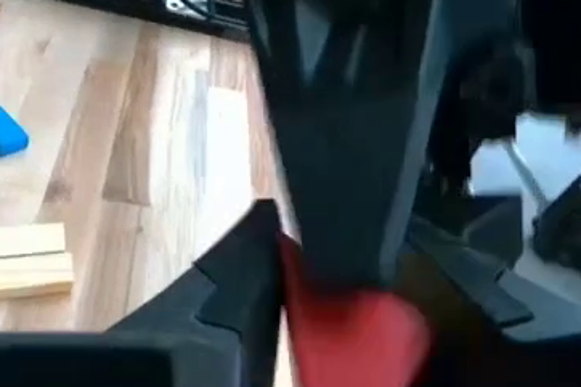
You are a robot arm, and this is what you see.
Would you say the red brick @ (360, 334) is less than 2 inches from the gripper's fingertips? yes
